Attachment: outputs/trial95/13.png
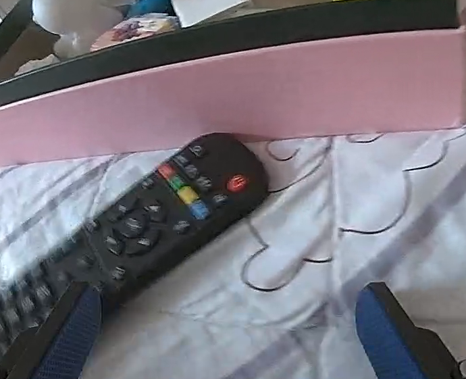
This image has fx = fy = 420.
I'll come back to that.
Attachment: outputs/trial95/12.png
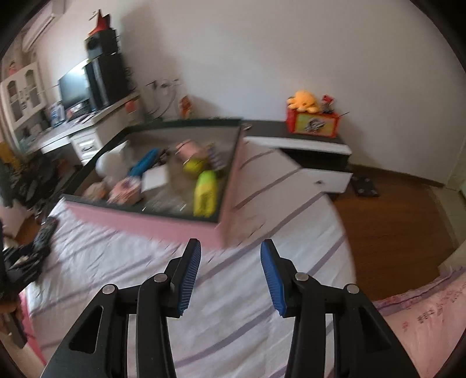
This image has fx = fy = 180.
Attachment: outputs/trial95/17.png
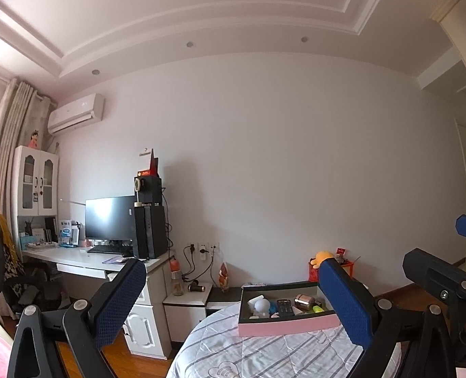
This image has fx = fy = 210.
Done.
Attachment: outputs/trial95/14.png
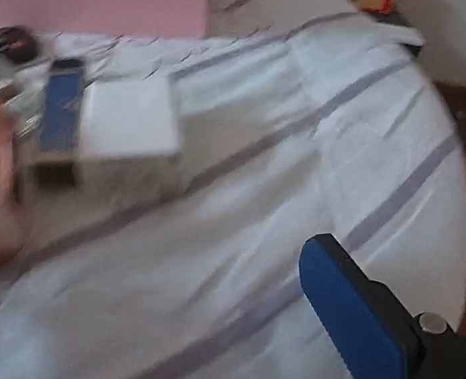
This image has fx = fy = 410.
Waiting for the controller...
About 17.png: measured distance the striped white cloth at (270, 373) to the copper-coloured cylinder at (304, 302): 295 mm
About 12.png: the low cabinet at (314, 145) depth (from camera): 921 mm
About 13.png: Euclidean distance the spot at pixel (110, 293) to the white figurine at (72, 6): 176 mm
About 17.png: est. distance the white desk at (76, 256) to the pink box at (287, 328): 1623 mm
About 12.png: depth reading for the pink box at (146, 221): 191 mm
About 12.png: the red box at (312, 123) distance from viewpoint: 951 mm
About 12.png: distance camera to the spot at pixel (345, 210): 1070 mm
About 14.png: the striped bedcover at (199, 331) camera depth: 122 mm
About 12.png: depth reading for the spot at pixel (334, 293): 65 mm
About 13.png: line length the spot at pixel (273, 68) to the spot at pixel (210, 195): 52 mm
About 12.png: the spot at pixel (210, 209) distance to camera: 221 mm
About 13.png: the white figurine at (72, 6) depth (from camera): 222 mm
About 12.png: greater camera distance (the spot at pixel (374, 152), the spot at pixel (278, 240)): the spot at pixel (374, 152)
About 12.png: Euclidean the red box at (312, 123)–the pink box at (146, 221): 1089 mm
